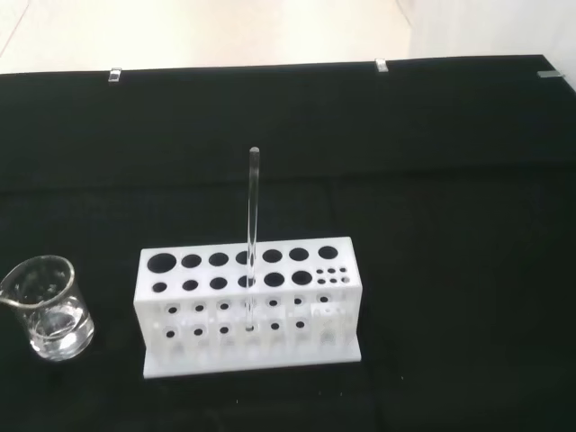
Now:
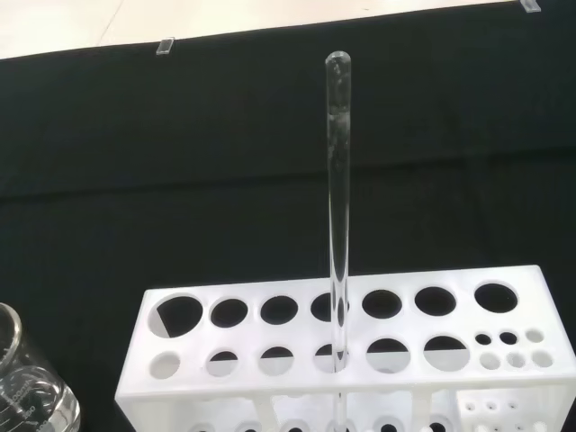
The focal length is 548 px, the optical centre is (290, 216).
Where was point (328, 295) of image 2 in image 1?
[245, 252]
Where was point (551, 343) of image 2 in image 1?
[350, 273]
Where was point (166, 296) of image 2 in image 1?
[154, 252]
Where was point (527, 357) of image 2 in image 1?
[339, 279]
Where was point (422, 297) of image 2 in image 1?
[292, 252]
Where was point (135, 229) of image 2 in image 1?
[111, 216]
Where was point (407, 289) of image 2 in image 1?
[285, 249]
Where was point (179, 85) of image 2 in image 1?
[130, 110]
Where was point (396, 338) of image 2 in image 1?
[278, 272]
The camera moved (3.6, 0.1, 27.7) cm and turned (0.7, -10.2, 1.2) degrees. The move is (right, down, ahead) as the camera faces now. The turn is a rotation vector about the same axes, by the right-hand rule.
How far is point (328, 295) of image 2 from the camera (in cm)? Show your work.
Same point in image 1: (245, 252)
Lens distortion: small
Corrected for the turn = (245, 252) rotated by (-0.7, 10.2, -1.2) degrees = (344, 259)
Shift in y = 259 − 295 = -36 px
Pixels from centre = 259 − 216 = 43 px
Depth = (focal length × move down − pixels from centre × move ahead) ÷ shift = (548 × 0.1 − 43 × 27.7) ÷ (-36) = (54.8 − 1191.1) ÷ (-36) = -1136.3 ÷ (-36) = 31.6 cm
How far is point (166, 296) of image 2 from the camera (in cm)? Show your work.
Same point in image 1: (154, 252)
Lens distortion: small
Corrected for the turn = (154, 252) rotated by (-0.7, 10.2, -1.2) degrees = (255, 259)
Shift in x = 255 − 166 = 89 px
Pixels from centre = 255 − 290 = -35 px
Depth = (focal length × move right − pixels from centre × move ahead) ÷ shift = (548 × 3.6 − (-35) × 27.7) ÷ 89 = (1972.8 − (-969.5)) ÷ 89 = 2942.3 ÷ 89 = 33.1 cm
